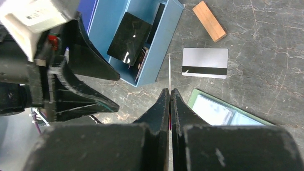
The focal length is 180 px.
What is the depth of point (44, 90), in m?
0.189
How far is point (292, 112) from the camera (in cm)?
27.9
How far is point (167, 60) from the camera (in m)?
0.368
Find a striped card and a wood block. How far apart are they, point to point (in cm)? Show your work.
Striped card: at (205, 63), depth ≈ 33.5 cm
Wood block: at (209, 21), depth ≈ 31.8 cm
Difference across the image ≈ 7.3 cm
Depth difference = 33.5 − 31.8 = 1.7 cm
Straight-line distance = √(difference across the image² + depth difference²) = √(7.3² + 1.7²) = 7.5 cm
